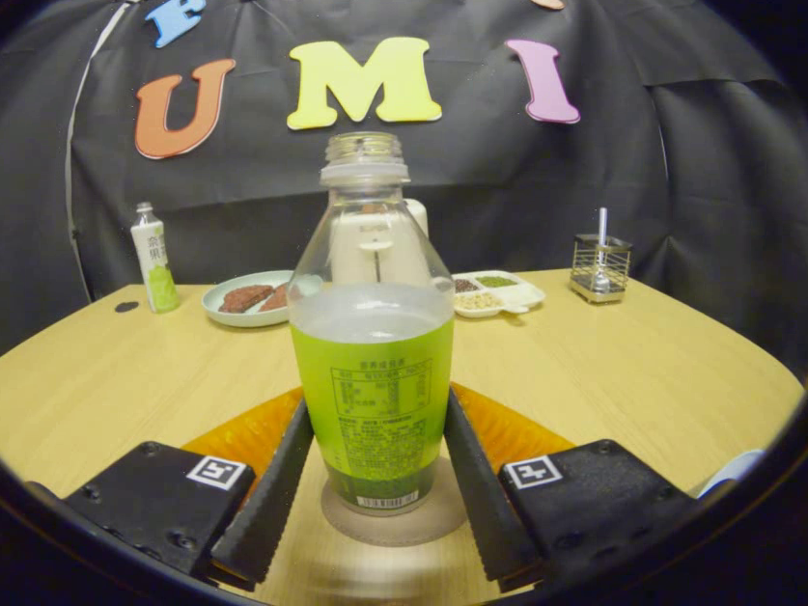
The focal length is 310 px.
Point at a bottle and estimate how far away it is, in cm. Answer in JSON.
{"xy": [371, 289], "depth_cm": 10.2}
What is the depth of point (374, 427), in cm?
10.0
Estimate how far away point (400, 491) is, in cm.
10.9
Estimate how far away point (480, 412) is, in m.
0.111
